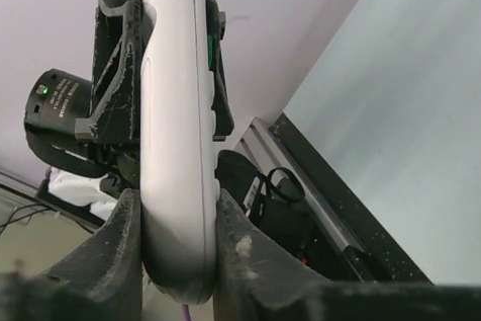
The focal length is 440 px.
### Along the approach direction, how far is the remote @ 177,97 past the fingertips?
about 0.010 m

